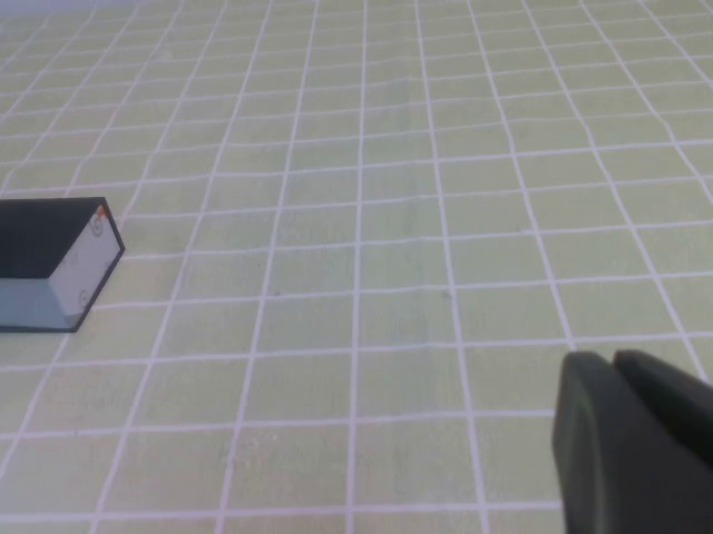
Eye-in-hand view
depth order the surface at (77, 470) vs the surface at (422, 295) - farther: the surface at (422, 295)
the surface at (158, 434) distance to camera: 29.8 centimetres
nearer of the surface at (517, 322) and the surface at (594, 374): the surface at (594, 374)
the surface at (214, 500) z-depth: 27.1 centimetres
the surface at (664, 108) depth from viewpoint: 45.9 centimetres
Euclidean the surface at (594, 374)–the surface at (158, 434): 23.6 centimetres
est. distance the surface at (214, 500) to the surface at (422, 295): 14.3 centimetres
